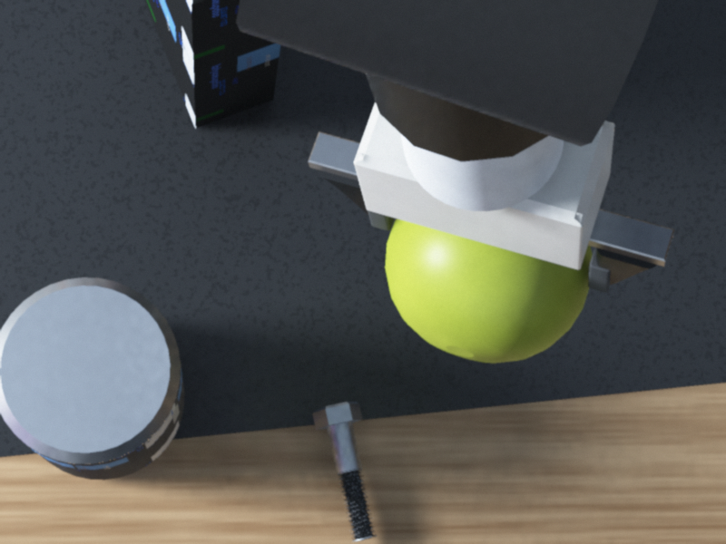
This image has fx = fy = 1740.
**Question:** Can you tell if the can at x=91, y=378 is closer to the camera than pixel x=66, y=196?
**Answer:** yes

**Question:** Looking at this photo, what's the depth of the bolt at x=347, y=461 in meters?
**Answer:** about 0.780 m

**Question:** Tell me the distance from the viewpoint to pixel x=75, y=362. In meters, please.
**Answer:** about 0.683 m

